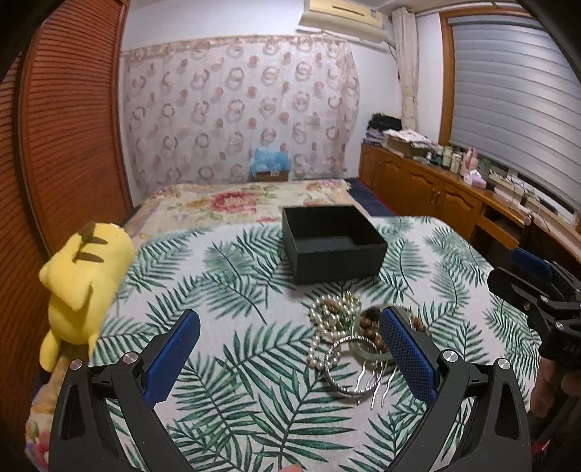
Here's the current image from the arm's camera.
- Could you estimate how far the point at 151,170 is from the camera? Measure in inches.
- It's about 70.5in away.
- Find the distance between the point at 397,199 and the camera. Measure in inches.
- About 68.2in.
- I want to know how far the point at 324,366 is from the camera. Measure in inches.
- It's roughly 7.4in from the lens.
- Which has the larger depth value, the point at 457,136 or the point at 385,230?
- That would be the point at 457,136.
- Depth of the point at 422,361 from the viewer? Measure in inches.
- Close to 2.5in.
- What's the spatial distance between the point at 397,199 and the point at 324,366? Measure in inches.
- Straight line: 73.1in.
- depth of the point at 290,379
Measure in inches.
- Maybe 7.3in.
